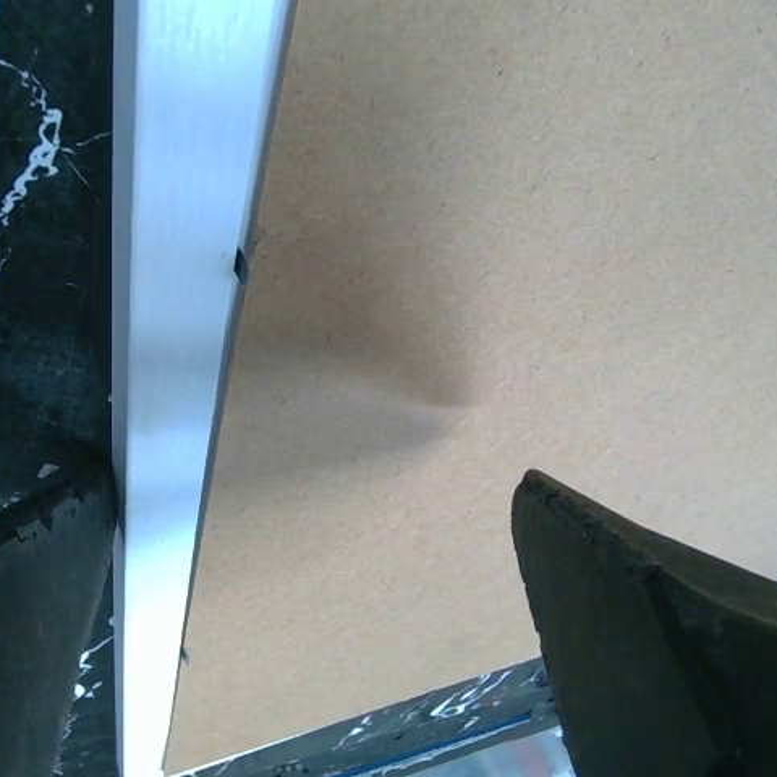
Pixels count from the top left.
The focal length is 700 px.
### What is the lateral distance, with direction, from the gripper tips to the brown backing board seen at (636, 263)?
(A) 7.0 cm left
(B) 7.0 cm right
(B) 7.0 cm right

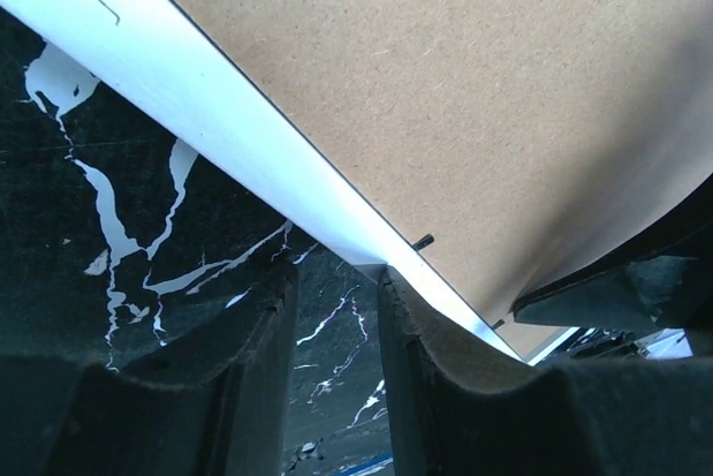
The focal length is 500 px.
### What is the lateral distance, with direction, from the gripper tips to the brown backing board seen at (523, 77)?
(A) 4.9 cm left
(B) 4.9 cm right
(B) 4.9 cm right

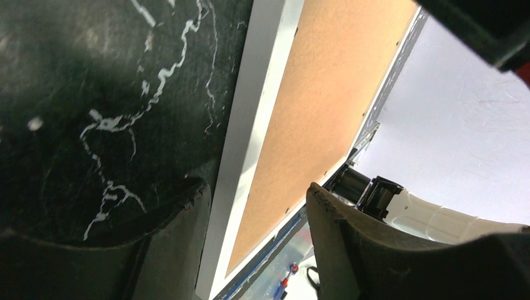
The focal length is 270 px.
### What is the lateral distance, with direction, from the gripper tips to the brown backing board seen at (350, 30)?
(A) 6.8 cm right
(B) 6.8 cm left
(A) 6.8 cm right

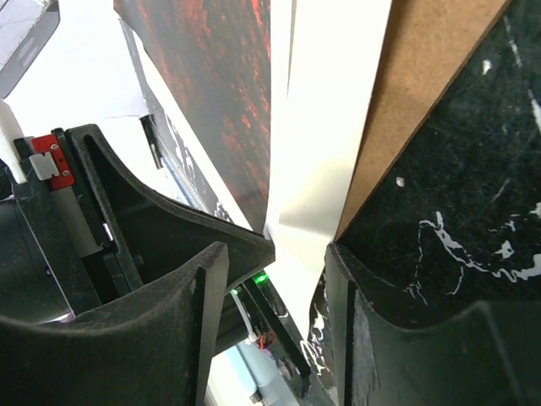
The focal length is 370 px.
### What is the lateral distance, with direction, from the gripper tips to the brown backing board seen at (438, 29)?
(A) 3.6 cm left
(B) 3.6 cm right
(B) 3.6 cm right

